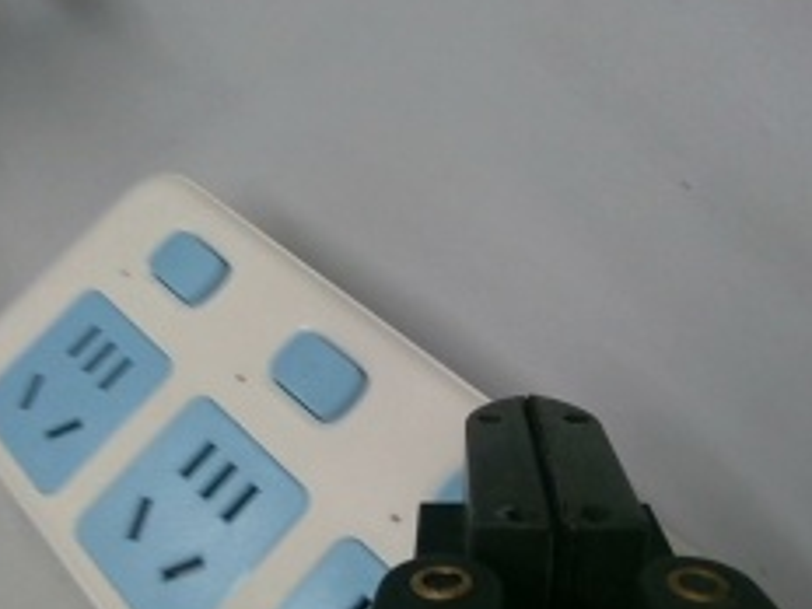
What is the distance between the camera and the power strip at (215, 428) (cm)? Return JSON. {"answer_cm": 14}
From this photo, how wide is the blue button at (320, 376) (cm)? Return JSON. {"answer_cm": 1}
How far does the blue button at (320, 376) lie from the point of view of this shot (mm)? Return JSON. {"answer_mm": 136}
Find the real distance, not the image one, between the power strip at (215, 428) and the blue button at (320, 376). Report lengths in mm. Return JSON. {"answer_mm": 22}
